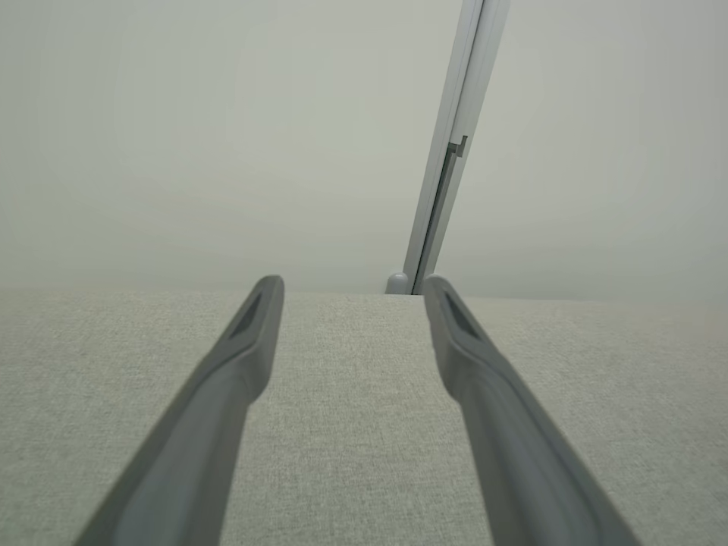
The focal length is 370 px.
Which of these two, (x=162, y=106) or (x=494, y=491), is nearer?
(x=494, y=491)

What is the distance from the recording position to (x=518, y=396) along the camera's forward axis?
0.069 m

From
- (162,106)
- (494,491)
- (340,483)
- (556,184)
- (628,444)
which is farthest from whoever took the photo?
(556,184)

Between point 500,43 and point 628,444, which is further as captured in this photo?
point 500,43

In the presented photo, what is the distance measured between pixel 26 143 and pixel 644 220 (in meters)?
1.080

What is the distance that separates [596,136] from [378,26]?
41.6 cm

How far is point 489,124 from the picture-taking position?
603 millimetres

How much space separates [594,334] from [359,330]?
9.43 inches

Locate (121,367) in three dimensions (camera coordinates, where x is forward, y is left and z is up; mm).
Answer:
(263, 170, -67)

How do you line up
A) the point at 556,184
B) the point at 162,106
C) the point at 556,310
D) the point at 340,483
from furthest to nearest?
the point at 556,184 → the point at 162,106 → the point at 556,310 → the point at 340,483

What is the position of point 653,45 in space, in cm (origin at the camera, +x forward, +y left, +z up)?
(56.8, -46.5, 36.5)

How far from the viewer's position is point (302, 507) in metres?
0.192

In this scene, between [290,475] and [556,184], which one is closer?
[290,475]

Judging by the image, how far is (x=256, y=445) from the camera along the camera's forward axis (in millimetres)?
220

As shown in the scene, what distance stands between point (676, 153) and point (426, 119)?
48.7 cm

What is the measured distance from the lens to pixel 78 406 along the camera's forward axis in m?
0.228

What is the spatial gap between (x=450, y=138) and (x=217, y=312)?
0.467 metres

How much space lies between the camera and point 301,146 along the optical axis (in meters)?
0.578

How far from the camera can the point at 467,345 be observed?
8.0 centimetres

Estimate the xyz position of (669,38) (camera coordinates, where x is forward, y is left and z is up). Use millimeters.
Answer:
(564, -492, 377)

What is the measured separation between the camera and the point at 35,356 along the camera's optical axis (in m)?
0.265

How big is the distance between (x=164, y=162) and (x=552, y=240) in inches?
27.66

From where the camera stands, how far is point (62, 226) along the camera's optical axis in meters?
0.590
